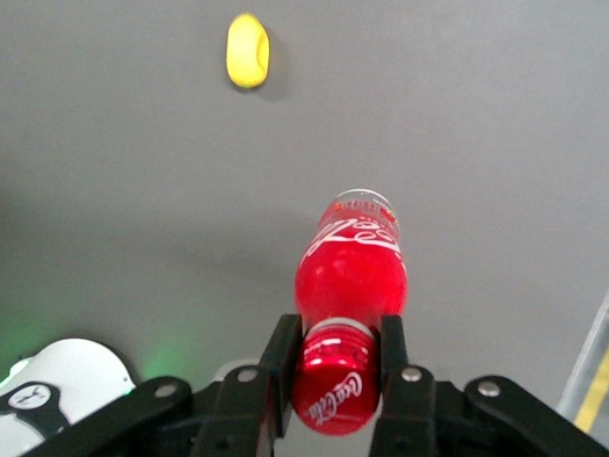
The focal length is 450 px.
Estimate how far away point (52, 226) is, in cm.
61.4
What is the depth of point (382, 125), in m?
0.59
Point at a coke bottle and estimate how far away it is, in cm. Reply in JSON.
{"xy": [350, 276], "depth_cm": 16.9}
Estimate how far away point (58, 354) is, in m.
0.61
